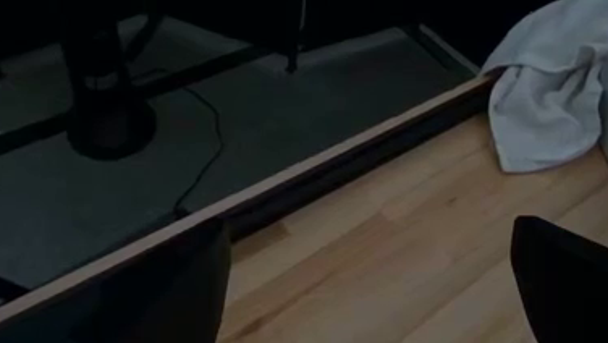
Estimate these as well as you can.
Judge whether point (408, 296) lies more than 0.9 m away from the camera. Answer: no
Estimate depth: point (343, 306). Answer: approximately 0.39 m
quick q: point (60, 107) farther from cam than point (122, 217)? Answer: yes
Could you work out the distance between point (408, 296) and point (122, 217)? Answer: approximately 1.17 m
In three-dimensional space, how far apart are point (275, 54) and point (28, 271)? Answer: approximately 1.05 m
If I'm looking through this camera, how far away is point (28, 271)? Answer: approximately 1.31 m
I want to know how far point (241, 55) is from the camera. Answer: approximately 1.88 m
